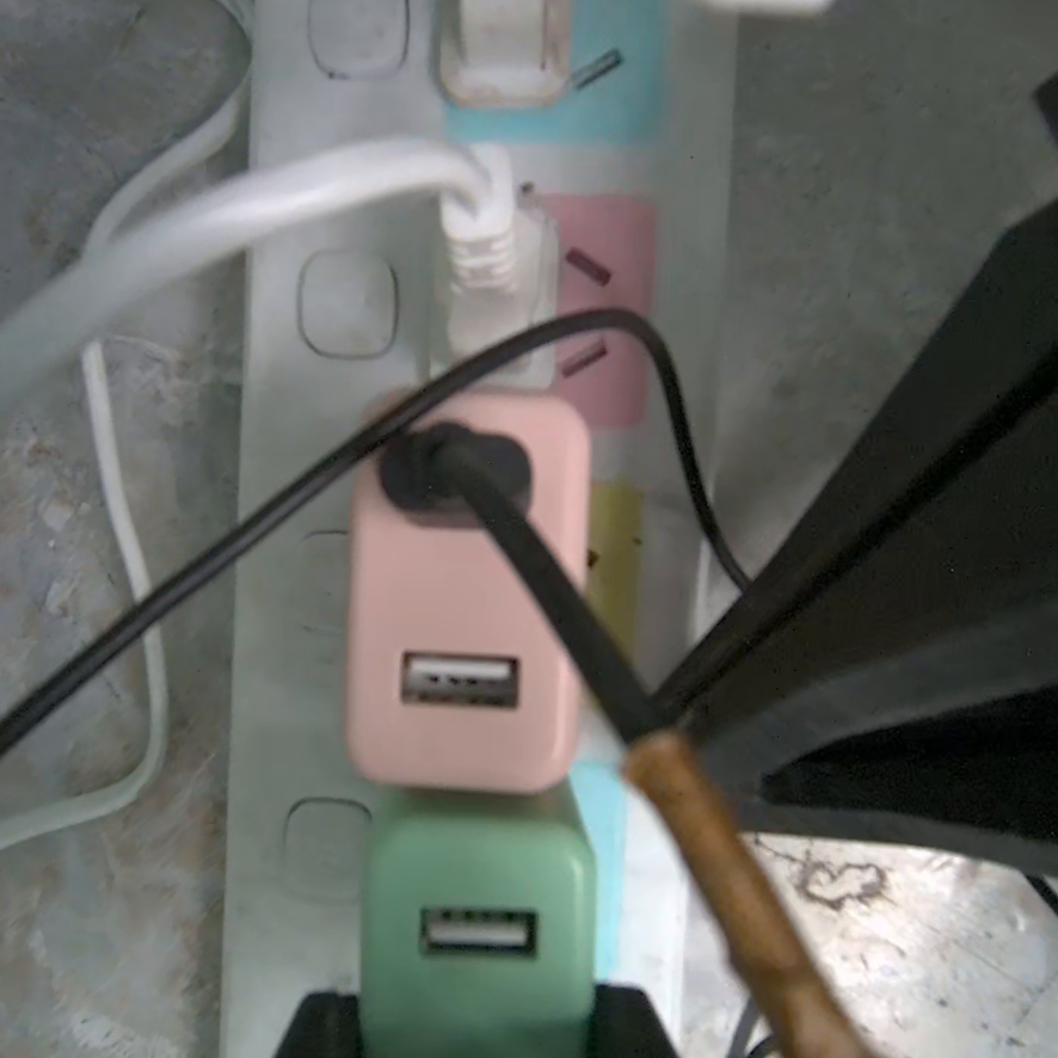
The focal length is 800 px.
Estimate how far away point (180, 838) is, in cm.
16.4
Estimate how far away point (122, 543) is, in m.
0.161
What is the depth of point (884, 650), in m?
0.081
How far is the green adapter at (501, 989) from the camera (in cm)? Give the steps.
Actual span ≈ 2.3 cm
Opposite edges: (360, 987), (594, 991)
Apparent span = √((594 - 360)² + (991 - 987)²) = 234 px
Distance = focal length · actual span / apparent span = 800 · 2.3 / 234 = 7.9 cm
